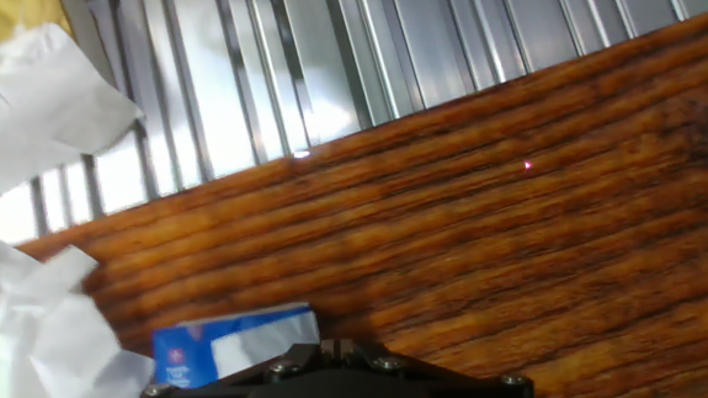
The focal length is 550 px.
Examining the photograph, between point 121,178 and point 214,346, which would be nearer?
point 214,346

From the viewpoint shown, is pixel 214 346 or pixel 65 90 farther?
pixel 65 90

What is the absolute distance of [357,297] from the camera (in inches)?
14.85

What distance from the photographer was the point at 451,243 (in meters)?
0.382

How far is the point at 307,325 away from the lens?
0.331 m

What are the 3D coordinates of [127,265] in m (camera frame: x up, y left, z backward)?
(-0.046, 0.157, -0.385)

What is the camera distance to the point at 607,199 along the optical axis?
38.5cm

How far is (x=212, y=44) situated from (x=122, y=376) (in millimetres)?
239

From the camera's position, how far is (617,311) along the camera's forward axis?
37.1cm

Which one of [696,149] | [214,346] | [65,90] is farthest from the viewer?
[696,149]

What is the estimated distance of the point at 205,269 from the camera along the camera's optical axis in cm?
38.4

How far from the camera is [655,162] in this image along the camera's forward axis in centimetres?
38.8

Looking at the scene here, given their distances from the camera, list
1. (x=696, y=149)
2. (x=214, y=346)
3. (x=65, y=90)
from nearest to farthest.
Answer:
(x=214, y=346) < (x=65, y=90) < (x=696, y=149)

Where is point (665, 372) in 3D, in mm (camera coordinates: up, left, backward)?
(-112, -201, -363)

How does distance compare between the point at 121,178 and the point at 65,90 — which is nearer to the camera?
the point at 65,90

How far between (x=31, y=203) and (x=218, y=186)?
0.443 feet

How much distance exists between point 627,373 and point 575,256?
0.263 feet

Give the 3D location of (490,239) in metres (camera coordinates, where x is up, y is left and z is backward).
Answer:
(-0.028, -0.094, -0.382)

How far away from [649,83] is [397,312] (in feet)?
0.791

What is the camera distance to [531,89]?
400 mm

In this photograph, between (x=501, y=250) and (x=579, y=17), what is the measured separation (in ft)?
0.595

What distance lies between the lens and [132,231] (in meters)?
0.390

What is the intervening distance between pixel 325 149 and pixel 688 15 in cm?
28.1
